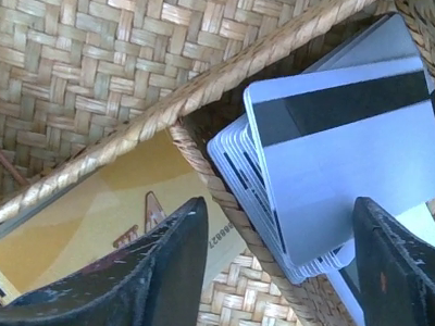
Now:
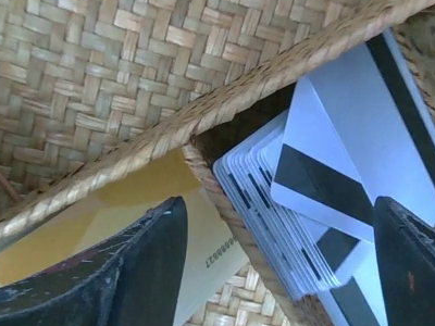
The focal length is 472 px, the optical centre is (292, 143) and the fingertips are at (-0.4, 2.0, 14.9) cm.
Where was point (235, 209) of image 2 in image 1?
[229, 191]
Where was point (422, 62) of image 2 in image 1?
[427, 31]
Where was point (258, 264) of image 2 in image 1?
[254, 246]
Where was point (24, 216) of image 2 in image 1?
[17, 201]
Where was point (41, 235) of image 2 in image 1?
[41, 219]
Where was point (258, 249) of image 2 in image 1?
[254, 231]
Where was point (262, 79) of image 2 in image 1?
[252, 56]
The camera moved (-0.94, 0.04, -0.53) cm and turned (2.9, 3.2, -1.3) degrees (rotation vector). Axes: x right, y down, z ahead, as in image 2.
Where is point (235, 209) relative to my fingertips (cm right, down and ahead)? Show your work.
In image 1: (229, 191)
Lens distortion: small
Without the rotation = (229, 191) rotated by (-2.9, -3.2, 1.3) degrees = (200, 214)
Shift in x = 200 - 235 = -35 px
Pixels from centre = 200 - 292 = -92 px
Depth = (focal length · move right - pixels from centre · move ahead) / shift = (472 · (-0.94) - (-92) · (-0.53)) / (-35) = (-443.68 - 48.76) / (-35) = -492.44 / (-35) = 14.1 cm
Right of the camera = (x - centre x) · depth / focal length = (235 - 292) · 14.1 / 472 = -1.7 cm
Down from the camera = (y - centre y) · depth / focal length = (209 - 143) · 14.1 / 472 = 2.0 cm
Offset = (right, down, depth) - fingertips = (-1.7, 2.0, 14.1) - (-0.4, 2.0, 14.9) = (-1.3, 0.0, -0.8) cm
Is that point where the fingertips would close? yes
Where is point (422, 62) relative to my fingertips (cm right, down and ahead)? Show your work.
In image 1: (427, 31)
Lens distortion: small
Without the rotation = (427, 31) rotated by (-2.9, -3.2, 1.3) degrees = (400, 60)
Shift in x = 400 - 422 = -22 px
Pixels from centre = 400 - 292 = 108 px
Depth = (focal length · move right - pixels from centre · move ahead) / shift = (472 · (-0.94) - 108 · (-0.53)) / (-22) = (-443.68 - (-57.24)) / (-22) = -386.44 / (-22) = 17.6 cm
Right of the camera = (x - centre x) · depth / focal length = (422 - 292) · 17.6 / 472 = 4.8 cm
Down from the camera = (y - centre y) · depth / focal length = (62 - 143) · 17.6 / 472 = -3.0 cm
Offset = (right, down, depth) - fingertips = (4.8, -3.0, 17.6) - (-0.4, 2.0, 14.9) = (5.2, -5.0, 2.7) cm
Is that point where the fingertips would close? no
